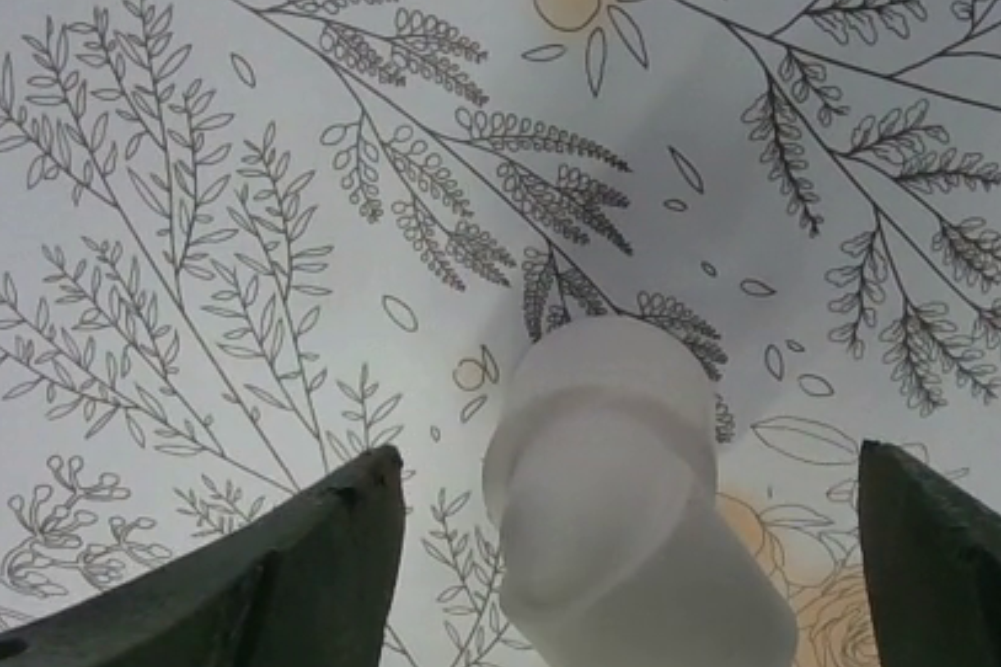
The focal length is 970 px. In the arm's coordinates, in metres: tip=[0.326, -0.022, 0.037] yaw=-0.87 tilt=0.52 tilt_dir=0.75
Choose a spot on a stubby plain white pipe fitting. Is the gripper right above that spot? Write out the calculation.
Stubby plain white pipe fitting: at (633, 542)
Where the gripper would land: (628, 479)
Error right in the image ≈ 0.002 m
Error up in the image ≈ 0.002 m
Image right, in the arm's axes = (cos(yaw), sin(yaw)) = (cos(-0.87), sin(-0.87)) = (0.645, -0.764)
Image up, in the arm's axes = (-sin(yaw), cos(yaw)) = (0.764, 0.645)
Move = error right * image right + error up * image up = 0.002 * (0.645, -0.764) + 0.002 * (0.764, 0.645) = (0.003, 0.000) m
Goal = tip + move = (0.326, -0.022) + (0.003, 0.000) = (0.329, -0.022) m
Length of the move = sqrt(0.003^2 + 0.000^2) = 0.003 m
Lined up (within 0.02 m)? 0.003 < 0.02, so yes
